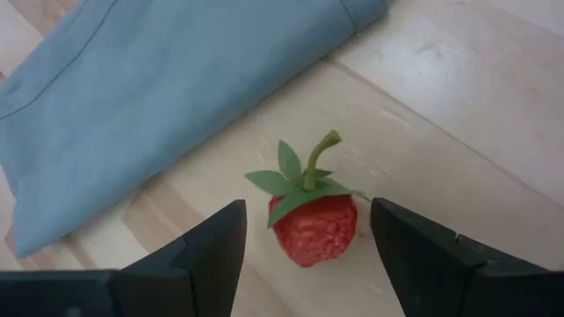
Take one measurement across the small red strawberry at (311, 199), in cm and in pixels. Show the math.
Real span ≈ 4.1 cm
Edge pixels: (287, 144), (337, 255)
Span in pixels = √((337 - 287)² + (255 - 144)²) = 122 px
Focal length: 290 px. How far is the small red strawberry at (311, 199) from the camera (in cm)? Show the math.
Depth = focal length × real span / span in pixels = 290 × 4.1 / 122 = 9.7 cm
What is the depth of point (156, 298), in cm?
4.5
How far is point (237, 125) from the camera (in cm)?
13.3
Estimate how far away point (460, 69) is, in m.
0.101
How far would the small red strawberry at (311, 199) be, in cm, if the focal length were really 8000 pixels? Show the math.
Depth = focal length × real span / span in pixels = 8000 × 4.1 / 122 = 268.9 cm
